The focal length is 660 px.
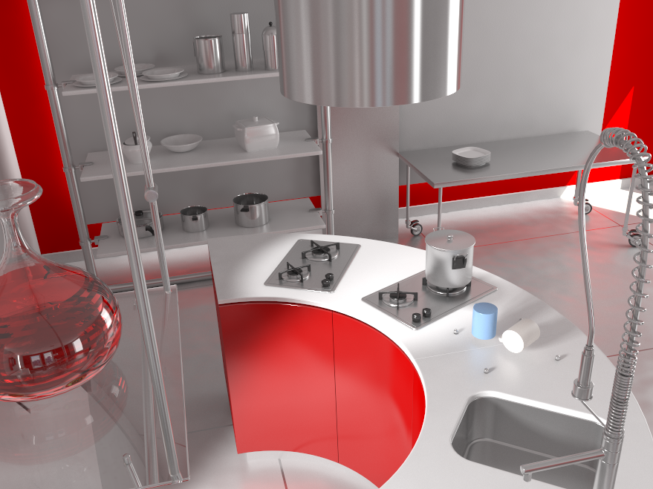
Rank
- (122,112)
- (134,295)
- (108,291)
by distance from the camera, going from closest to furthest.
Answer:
1. (108,291)
2. (134,295)
3. (122,112)

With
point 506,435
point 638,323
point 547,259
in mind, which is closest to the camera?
point 638,323

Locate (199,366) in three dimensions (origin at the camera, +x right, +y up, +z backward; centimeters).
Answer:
(-71, -68, -368)

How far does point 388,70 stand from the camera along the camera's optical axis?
2.05 metres

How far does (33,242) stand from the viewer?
4.72 meters

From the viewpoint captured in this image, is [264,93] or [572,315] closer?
[572,315]

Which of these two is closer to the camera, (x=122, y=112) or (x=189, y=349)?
(x=189, y=349)

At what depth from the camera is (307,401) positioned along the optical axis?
9.06 feet

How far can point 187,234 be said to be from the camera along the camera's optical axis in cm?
432

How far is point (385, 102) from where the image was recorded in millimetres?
2087

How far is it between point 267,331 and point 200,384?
1066mm

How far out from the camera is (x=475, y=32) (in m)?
4.68

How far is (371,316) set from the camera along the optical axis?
242 cm

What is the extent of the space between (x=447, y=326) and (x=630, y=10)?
407cm

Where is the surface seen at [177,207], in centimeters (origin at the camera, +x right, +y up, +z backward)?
(-107, 27, -469)

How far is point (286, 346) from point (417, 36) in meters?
1.31

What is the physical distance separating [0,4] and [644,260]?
169 inches

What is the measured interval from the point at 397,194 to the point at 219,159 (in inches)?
59.4

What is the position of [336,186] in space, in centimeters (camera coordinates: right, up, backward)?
(8, 43, -484)

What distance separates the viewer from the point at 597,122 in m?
5.21

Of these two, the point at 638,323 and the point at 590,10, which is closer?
the point at 638,323

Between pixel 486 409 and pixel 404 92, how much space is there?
102cm

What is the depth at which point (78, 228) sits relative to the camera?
13.9 feet
